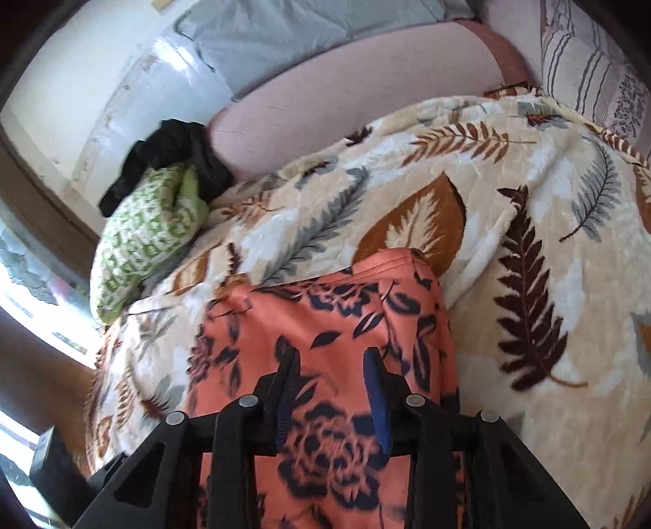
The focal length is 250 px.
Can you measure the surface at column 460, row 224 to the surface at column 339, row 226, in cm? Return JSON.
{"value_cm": 14.7}
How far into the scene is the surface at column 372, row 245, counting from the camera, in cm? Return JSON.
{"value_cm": 26.8}
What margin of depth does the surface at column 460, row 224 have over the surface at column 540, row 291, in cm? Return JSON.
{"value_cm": 7.4}
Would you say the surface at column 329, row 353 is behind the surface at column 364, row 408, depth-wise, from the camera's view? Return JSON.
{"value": true}
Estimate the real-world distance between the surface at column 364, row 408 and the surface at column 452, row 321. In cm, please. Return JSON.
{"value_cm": 10.4}
